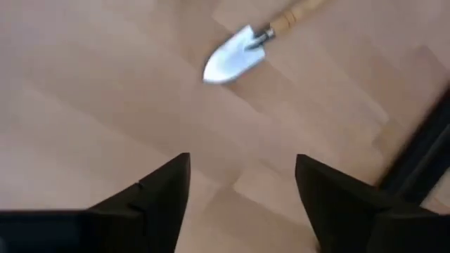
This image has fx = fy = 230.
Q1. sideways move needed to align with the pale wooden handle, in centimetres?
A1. right by 7 centimetres

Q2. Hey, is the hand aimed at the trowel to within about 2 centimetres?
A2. no

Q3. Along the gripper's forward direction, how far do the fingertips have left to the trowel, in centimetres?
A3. 14 centimetres

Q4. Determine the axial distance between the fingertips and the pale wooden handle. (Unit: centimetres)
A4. 17 centimetres

